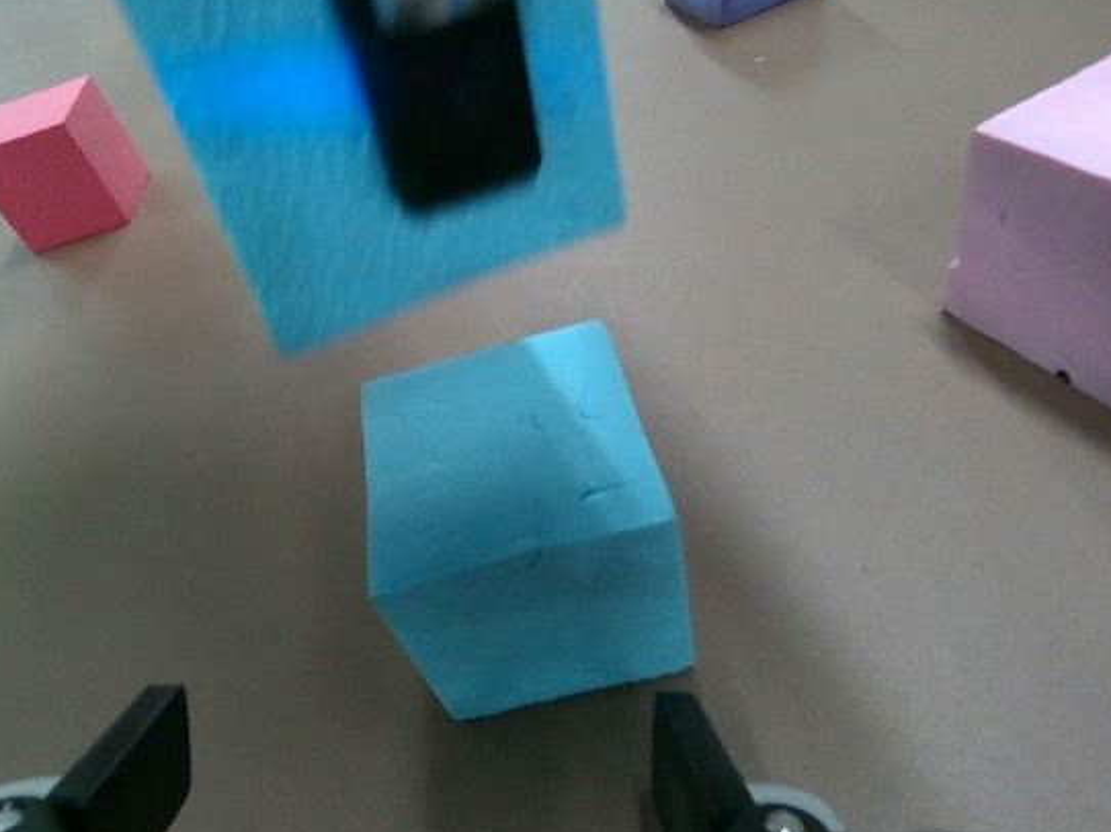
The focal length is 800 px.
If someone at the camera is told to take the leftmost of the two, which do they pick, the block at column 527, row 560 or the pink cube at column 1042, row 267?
the block
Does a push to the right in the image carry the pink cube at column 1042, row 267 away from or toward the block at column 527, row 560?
away from
